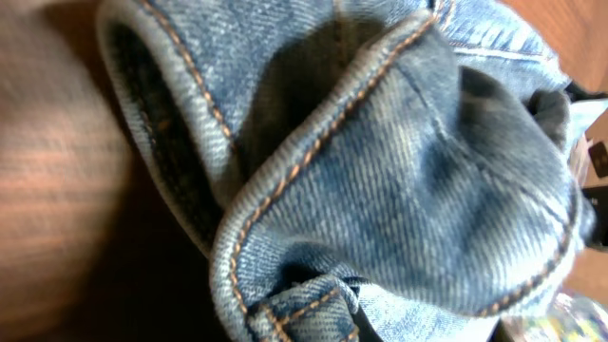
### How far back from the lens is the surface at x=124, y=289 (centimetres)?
6 cm.

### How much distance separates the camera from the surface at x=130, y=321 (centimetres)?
7 cm.

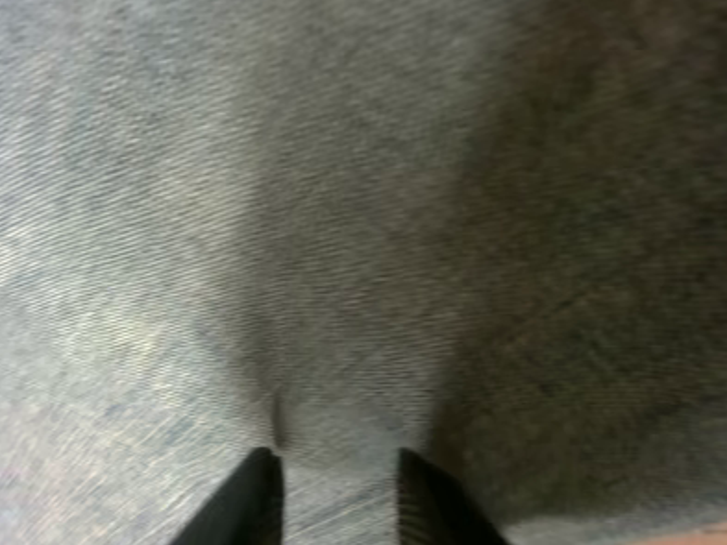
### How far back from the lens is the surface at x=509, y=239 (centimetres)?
7 cm.

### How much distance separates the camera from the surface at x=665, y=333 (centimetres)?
7 cm.

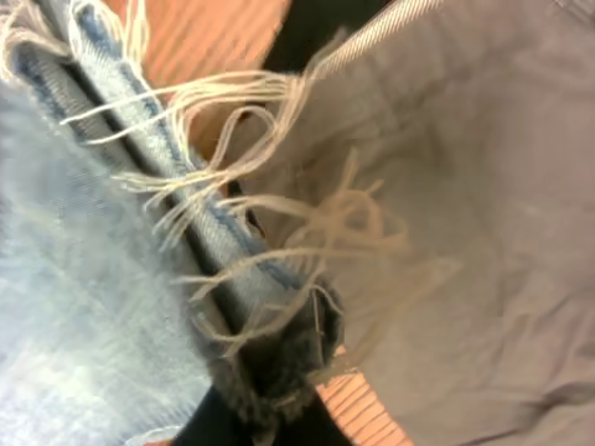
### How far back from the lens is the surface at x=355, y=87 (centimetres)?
25 cm.

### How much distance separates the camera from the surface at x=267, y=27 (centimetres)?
26 cm.

